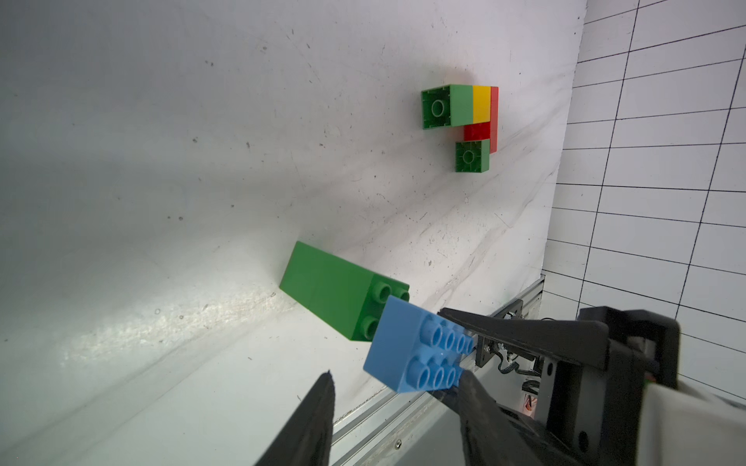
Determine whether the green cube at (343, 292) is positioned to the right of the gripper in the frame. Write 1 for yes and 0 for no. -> 0
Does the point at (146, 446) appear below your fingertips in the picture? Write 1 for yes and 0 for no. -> 1
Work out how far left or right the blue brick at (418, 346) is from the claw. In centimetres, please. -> 1.4 to the right
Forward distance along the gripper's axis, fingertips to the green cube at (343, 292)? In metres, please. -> 0.044
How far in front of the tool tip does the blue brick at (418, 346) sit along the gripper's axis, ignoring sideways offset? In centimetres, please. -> 1.6
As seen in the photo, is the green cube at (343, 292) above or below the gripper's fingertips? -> above
